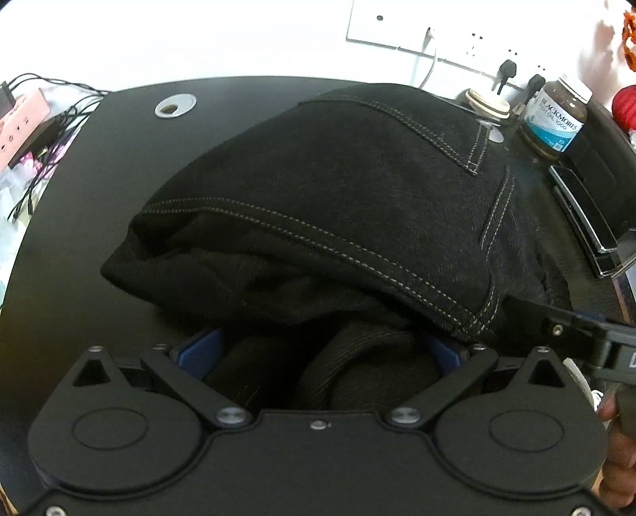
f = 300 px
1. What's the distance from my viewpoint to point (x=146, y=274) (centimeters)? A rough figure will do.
14
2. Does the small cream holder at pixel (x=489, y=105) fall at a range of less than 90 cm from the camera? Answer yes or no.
yes
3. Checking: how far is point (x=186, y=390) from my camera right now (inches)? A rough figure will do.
3
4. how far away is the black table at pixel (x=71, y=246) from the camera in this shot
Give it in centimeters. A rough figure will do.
22
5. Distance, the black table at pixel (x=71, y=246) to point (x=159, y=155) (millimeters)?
141
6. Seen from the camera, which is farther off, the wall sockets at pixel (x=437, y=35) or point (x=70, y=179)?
wall sockets at pixel (x=437, y=35)
